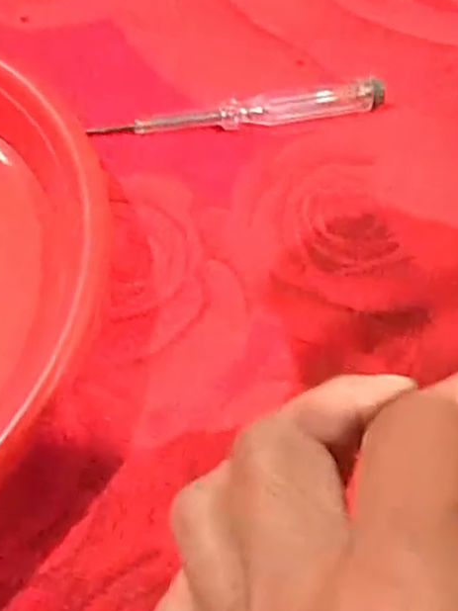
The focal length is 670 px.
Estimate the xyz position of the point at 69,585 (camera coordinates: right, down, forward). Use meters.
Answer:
(-0.046, 0.080, 0.192)

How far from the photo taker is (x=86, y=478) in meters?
0.207

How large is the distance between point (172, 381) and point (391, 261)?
0.316ft

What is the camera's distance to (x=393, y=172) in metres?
0.283

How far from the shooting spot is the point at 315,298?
24.7 centimetres

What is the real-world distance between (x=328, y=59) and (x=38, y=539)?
0.815 ft

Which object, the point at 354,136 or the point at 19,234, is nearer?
the point at 19,234

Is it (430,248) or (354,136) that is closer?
(430,248)

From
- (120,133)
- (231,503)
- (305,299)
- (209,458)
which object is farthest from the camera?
(120,133)

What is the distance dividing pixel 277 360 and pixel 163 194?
88mm

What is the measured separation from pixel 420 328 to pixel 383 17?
180mm

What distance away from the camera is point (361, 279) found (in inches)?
10.01

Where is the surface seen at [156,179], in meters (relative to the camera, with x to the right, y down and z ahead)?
(-0.030, -0.053, 0.277)

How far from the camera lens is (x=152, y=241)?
0.261 m

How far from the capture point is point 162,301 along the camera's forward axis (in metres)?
0.247

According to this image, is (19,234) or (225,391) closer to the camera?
(225,391)

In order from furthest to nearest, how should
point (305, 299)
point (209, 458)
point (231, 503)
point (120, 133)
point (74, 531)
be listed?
point (120, 133) > point (305, 299) > point (209, 458) > point (74, 531) > point (231, 503)

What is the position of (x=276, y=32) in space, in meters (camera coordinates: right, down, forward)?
(0.023, -0.137, 0.332)

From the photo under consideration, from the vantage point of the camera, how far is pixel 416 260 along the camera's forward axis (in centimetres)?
25.9

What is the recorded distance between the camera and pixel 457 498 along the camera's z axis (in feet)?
0.384

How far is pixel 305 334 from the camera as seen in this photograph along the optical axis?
238 mm

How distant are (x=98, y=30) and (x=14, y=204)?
0.390ft

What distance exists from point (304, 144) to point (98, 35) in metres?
0.123
